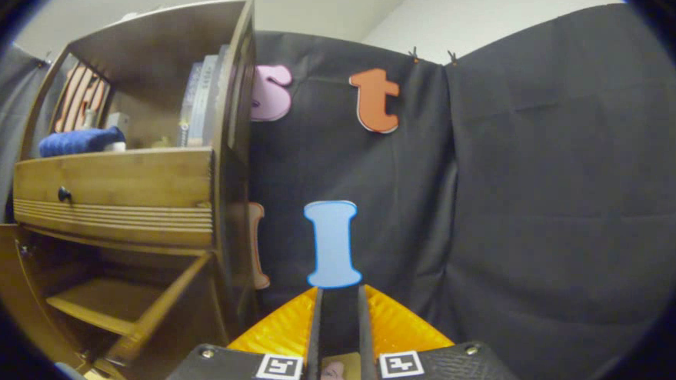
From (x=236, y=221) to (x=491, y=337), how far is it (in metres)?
0.716

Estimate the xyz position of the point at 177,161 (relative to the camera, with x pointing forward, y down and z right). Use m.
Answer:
(0.255, -0.040, -0.198)

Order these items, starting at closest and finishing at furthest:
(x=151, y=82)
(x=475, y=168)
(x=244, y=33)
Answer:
(x=244, y=33) → (x=151, y=82) → (x=475, y=168)

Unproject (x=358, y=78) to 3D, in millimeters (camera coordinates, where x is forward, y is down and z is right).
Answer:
(688, -389, 64)

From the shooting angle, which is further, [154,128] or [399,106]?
[399,106]

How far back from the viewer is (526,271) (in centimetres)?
43.2

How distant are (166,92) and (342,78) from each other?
0.510m

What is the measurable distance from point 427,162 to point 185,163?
64.8 cm

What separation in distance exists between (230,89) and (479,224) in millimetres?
689

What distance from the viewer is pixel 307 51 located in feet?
2.141

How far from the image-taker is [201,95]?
0.353 m

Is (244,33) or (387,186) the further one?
(387,186)

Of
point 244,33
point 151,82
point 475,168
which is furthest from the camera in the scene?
point 475,168

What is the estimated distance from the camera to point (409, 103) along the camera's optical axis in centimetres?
72.7

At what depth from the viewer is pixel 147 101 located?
46.5 cm

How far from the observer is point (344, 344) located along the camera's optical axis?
60.9cm

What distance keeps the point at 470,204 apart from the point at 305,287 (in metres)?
0.538

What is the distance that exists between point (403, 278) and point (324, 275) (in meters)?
0.242

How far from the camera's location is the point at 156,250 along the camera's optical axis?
25.2 centimetres

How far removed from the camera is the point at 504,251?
511 mm

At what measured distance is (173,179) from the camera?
254mm

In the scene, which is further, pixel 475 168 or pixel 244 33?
pixel 475 168

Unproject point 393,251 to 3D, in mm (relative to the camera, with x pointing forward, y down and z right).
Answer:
(668, 198, 157)
